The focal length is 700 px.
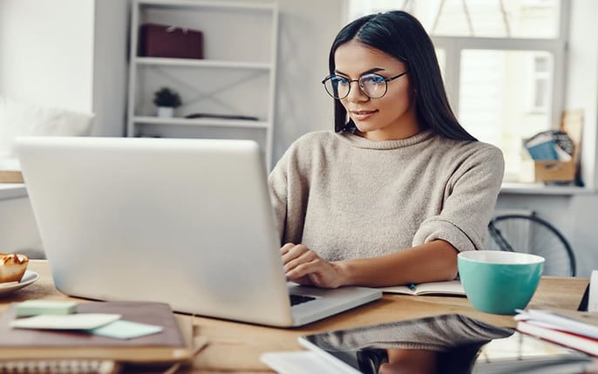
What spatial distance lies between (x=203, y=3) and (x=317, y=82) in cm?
81

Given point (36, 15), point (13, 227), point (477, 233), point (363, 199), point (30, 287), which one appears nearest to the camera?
point (30, 287)

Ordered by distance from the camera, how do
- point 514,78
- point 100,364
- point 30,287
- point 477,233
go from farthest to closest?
1. point 514,78
2. point 477,233
3. point 30,287
4. point 100,364

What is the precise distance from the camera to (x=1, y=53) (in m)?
3.69

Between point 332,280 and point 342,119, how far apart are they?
2.22 feet

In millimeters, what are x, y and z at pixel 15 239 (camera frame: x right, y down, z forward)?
(-1071, 197, 2646)

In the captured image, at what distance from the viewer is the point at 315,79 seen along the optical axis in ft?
13.8

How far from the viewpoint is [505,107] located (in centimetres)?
430

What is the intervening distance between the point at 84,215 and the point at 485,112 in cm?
369

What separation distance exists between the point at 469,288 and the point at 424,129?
669 millimetres

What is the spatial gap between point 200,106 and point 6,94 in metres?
1.08

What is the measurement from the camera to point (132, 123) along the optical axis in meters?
4.07

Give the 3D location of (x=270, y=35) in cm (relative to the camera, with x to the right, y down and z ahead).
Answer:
(-17, -91, 420)

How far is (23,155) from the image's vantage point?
94 centimetres

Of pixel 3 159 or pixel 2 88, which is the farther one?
pixel 2 88

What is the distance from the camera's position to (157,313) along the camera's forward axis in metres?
0.81

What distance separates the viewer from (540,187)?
4.02 m

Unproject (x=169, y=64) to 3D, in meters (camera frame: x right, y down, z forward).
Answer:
(-0.77, -0.73, 4.19)

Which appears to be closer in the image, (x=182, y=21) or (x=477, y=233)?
(x=477, y=233)

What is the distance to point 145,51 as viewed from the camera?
4.12 m

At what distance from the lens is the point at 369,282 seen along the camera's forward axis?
114cm

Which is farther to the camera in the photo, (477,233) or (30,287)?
(477,233)

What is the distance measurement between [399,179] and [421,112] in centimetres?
16
